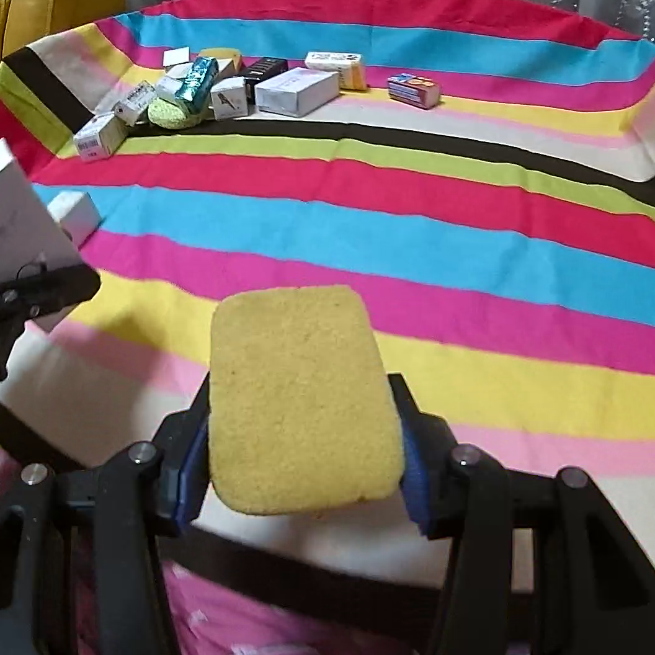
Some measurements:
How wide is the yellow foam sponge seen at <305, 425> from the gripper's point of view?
5 centimeters

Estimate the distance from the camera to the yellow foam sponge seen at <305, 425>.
9 centimeters

